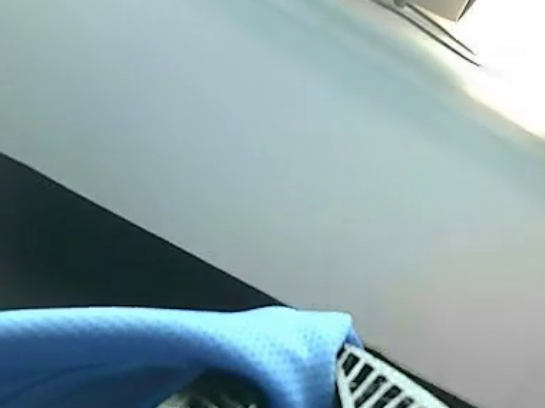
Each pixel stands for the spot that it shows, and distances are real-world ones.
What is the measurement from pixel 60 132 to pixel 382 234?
0.279 metres

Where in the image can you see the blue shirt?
(40, 397)

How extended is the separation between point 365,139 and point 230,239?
0.155 metres

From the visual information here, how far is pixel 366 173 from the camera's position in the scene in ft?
1.617

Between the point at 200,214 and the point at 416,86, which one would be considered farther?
the point at 200,214

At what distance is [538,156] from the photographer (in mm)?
445

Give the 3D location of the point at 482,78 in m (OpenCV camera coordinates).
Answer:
(0.145, -0.088, 0.446)

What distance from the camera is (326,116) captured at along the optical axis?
481 mm

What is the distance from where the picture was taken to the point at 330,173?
50.3cm

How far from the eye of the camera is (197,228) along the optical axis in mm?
568

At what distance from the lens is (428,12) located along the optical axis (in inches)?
20.45

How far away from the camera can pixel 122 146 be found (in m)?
0.552

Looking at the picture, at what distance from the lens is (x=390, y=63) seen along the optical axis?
0.447m

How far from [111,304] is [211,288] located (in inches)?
3.46

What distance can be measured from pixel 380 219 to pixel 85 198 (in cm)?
25.4

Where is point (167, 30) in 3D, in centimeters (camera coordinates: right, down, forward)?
(-7.6, -12.6, 49.1)
